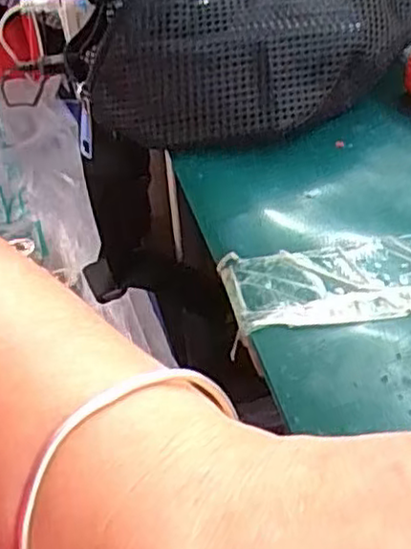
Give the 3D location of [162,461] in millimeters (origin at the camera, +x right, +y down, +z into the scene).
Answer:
(-10, 45, 168)

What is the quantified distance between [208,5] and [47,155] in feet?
1.800

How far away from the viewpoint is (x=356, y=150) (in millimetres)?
363

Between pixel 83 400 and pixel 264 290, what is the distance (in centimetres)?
12.8

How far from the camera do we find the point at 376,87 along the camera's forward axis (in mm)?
382

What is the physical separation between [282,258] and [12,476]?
15.8 cm

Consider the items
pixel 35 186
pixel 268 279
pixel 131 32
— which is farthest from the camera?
pixel 35 186

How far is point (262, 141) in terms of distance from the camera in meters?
0.359

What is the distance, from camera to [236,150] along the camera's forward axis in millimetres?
360

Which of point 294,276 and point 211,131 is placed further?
point 211,131

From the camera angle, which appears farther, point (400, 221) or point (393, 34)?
point (393, 34)

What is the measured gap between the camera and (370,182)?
0.344 metres

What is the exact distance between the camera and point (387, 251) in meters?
0.304

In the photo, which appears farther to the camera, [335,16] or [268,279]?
[335,16]

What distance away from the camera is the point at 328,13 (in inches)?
14.20

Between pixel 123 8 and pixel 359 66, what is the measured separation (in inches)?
4.99

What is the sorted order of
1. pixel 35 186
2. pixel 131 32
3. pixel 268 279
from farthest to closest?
pixel 35 186 → pixel 131 32 → pixel 268 279

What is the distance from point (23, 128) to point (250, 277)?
668 millimetres

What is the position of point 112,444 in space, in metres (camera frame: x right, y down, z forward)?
(-0.023, 0.041, 0.172)

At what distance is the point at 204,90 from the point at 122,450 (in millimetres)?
230

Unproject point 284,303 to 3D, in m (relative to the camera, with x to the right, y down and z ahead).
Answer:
(0.032, 0.012, 0.282)

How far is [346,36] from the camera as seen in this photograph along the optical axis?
35.7 centimetres

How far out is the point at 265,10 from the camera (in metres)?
0.361
